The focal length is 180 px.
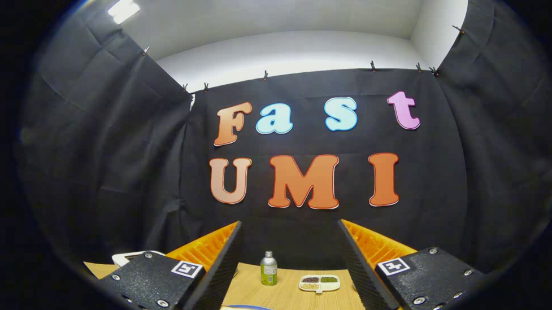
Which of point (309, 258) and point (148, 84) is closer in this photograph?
point (309, 258)

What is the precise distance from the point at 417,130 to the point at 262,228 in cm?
111.0

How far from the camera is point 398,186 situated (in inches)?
31.50

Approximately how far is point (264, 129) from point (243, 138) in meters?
0.162

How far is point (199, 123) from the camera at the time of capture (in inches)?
55.57

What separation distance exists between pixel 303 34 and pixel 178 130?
2.026 metres

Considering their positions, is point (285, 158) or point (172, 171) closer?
point (285, 158)

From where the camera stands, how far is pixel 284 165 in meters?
1.035

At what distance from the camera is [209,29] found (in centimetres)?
190.3

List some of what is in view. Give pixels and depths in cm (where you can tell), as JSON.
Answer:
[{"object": "bench", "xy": [295, 298]}, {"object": "small bottle", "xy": [269, 269], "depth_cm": 58.3}]

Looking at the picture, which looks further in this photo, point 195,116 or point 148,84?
point 195,116

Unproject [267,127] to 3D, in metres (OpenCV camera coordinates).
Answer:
(-0.055, -0.197, 1.169)

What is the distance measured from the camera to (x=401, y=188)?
79.1 cm

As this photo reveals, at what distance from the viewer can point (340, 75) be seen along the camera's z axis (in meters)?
1.143

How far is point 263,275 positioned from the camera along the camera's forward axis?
0.577 m

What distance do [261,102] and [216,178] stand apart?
2.219 feet

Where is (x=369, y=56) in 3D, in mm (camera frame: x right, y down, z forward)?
(1051, -1285, 1633)

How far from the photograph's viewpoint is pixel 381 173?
0.855 metres
